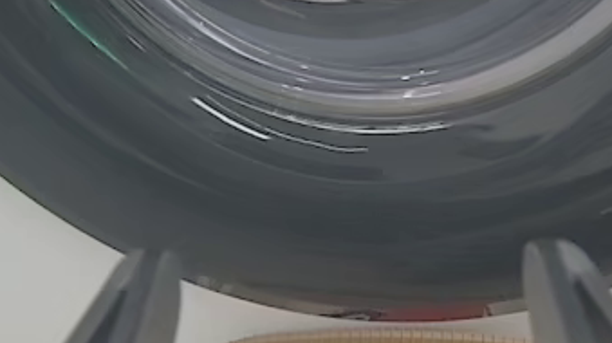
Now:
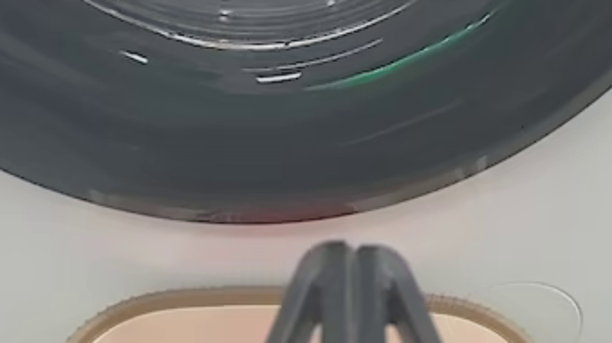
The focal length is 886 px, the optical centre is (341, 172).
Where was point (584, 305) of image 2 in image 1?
out of view
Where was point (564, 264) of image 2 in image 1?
out of view
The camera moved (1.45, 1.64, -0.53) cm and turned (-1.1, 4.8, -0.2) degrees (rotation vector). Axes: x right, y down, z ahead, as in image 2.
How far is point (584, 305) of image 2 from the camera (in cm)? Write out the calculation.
In image 1: out of view, so can't triangulate
Depth ≈ 57.0 cm
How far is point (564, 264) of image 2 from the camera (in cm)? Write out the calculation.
In image 1: out of view, so can't triangulate
Depth ≈ 54.4 cm
